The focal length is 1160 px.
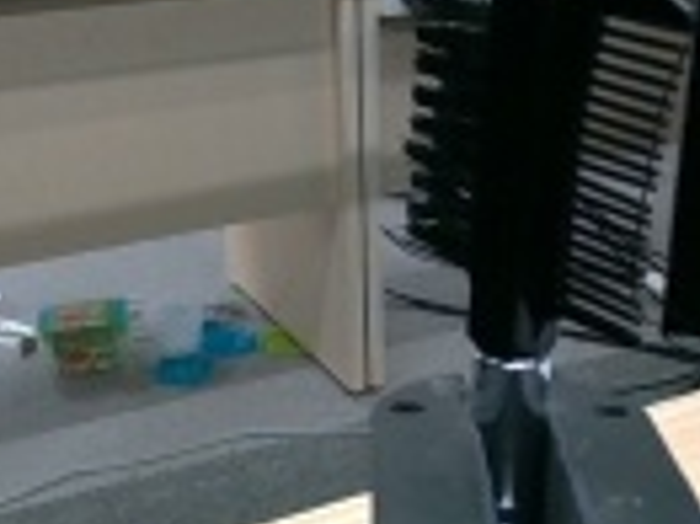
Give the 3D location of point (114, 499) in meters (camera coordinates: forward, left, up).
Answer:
(1.553, 0.315, -0.322)

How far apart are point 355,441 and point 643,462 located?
5.228 feet

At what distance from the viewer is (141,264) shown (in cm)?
226.9

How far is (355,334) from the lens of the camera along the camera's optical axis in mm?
1744

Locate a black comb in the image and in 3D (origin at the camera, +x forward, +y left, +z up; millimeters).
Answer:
(569, 131), at (116, -22, 13)

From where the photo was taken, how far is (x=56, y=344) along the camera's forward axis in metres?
1.89

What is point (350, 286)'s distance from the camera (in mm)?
1730

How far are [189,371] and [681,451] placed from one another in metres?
1.47

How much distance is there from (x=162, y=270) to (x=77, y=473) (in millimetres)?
669

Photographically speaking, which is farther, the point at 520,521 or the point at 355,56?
the point at 355,56

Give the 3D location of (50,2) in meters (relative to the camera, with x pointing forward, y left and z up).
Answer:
(1.406, 0.345, 0.296)

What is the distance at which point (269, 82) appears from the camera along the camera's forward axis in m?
1.55

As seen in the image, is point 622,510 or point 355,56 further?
point 355,56

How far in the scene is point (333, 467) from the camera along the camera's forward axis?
160.8cm

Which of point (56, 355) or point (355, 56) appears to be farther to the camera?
point (56, 355)

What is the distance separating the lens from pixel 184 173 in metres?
1.55

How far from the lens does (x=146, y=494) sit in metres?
1.56

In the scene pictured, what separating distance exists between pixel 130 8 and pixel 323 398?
0.66 m
